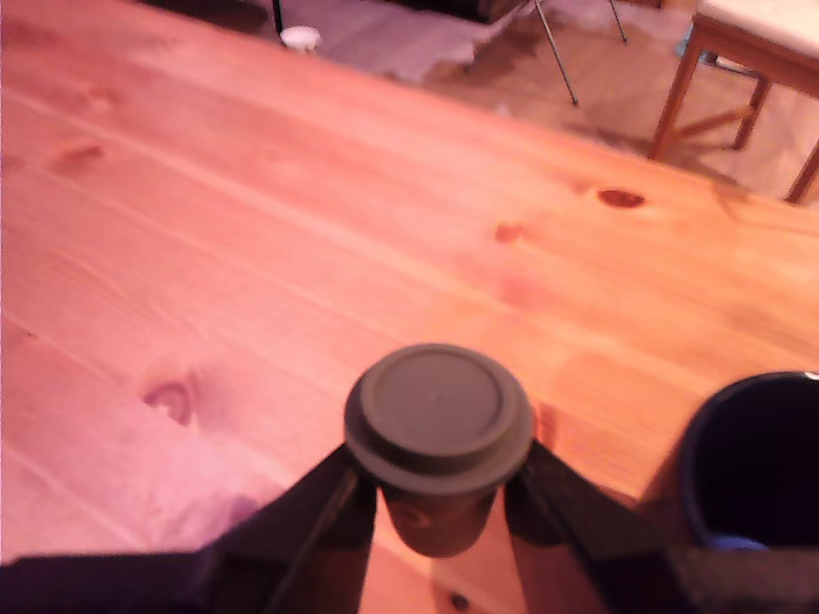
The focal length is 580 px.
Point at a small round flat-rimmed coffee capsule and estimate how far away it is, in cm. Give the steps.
Pixel: (438, 416)
Opposite edges: (344, 420), (531, 420)
Apparent span = 531 - 344 = 187 px
Real span ~ 3.6 cm
Depth = focal length * real span / apparent span = 580 * 3.6 / 187 = 11.2 cm
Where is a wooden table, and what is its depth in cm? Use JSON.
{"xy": [255, 232], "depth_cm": 34.5}
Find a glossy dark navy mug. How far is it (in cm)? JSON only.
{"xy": [756, 462], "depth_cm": 18.3}
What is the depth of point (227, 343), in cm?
28.6
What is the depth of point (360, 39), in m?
2.28
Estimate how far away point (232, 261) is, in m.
0.33
